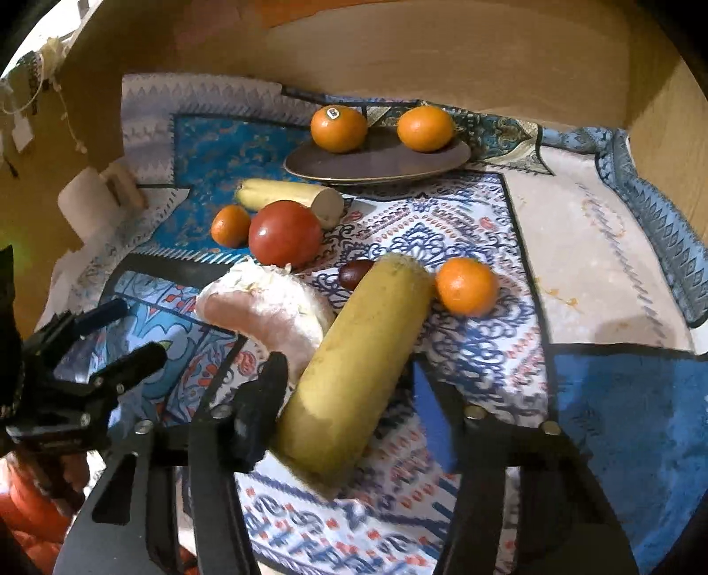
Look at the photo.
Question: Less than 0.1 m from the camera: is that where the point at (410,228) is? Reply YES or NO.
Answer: NO

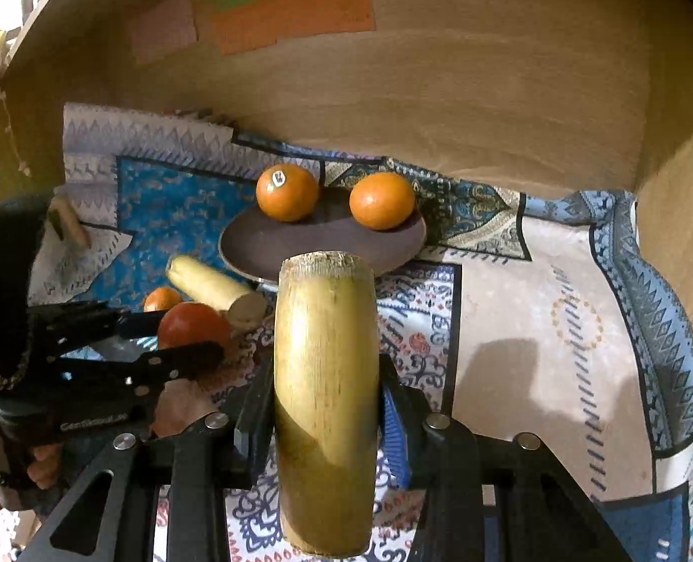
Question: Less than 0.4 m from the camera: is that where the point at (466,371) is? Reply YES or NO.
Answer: YES

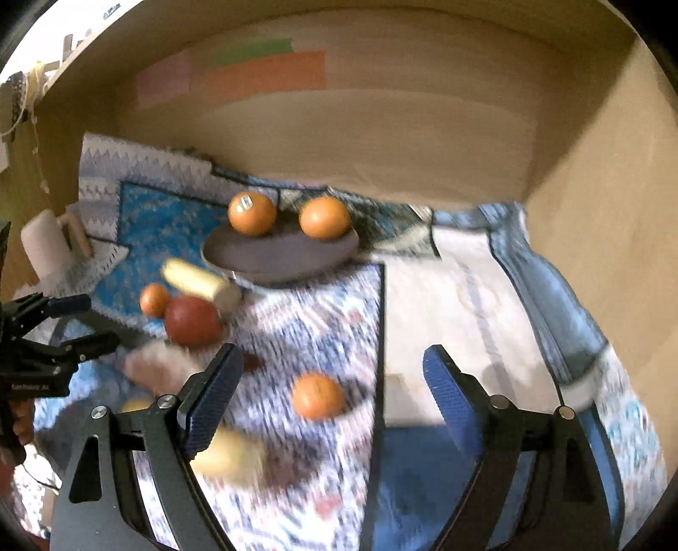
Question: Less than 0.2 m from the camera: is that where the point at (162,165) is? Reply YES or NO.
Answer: NO

